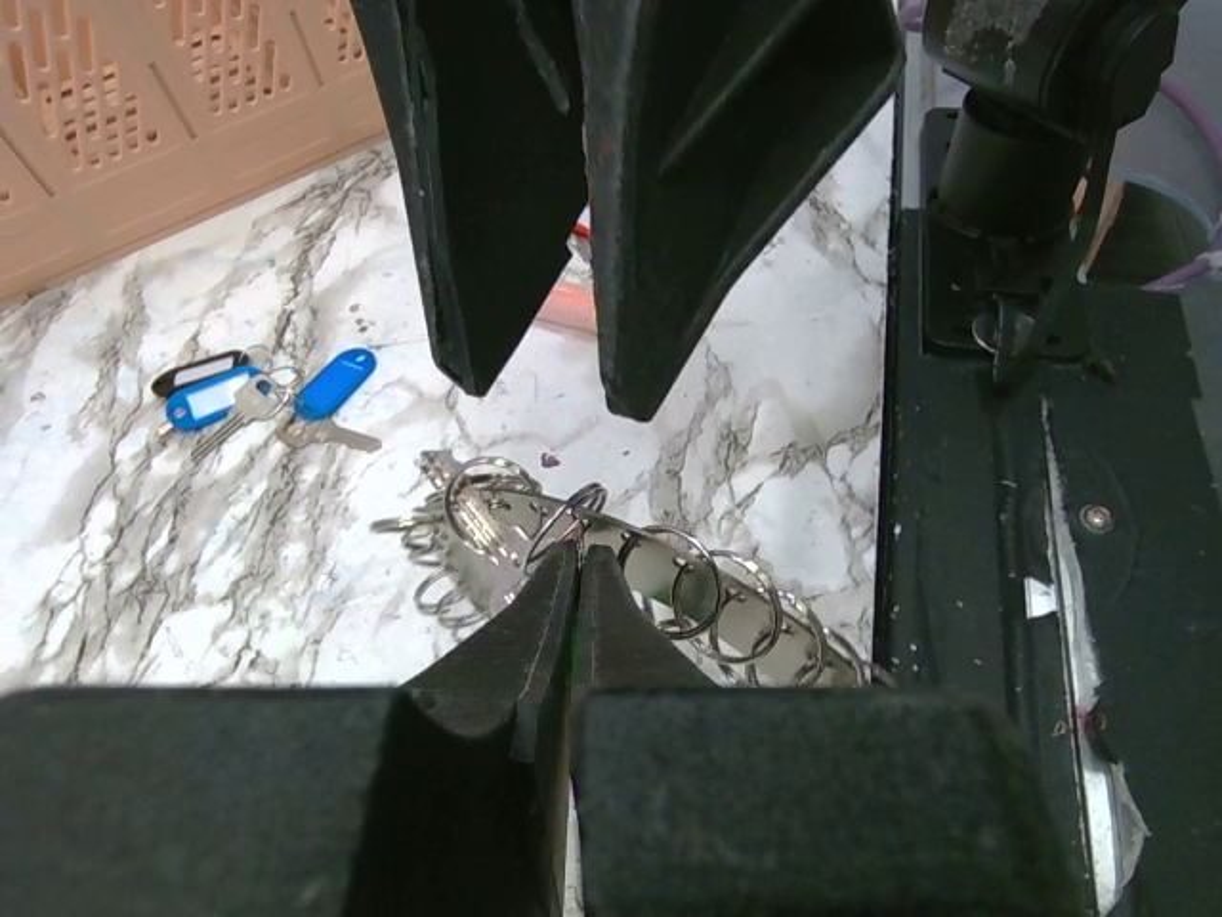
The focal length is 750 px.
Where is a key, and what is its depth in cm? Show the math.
Position in the image: (260, 400)
Opposite edges: (192, 458), (276, 385)
Apparent span = sqrt((276 - 192)**2 + (458 - 385)**2) = 111 px
Actual span ~ 5.1 cm
Depth = focal length * actual span / apparent span = 750 * 5.1 / 111 = 34.5 cm
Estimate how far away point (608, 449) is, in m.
0.33
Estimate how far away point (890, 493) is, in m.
0.31
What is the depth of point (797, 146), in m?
0.13
